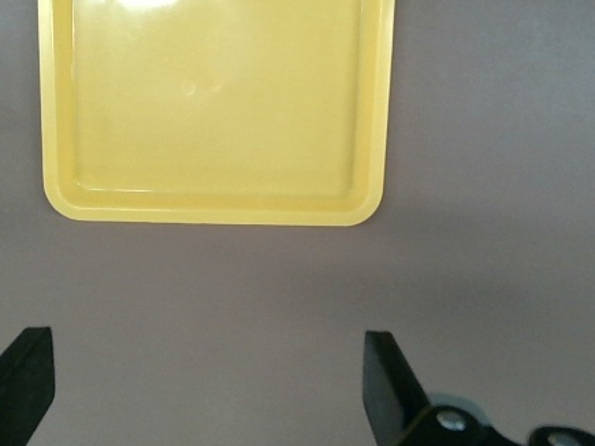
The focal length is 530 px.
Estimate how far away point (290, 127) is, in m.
0.539
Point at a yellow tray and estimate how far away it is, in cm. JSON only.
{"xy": [54, 93], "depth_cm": 50.6}
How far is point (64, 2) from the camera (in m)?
0.511
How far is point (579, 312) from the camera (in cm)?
57.1
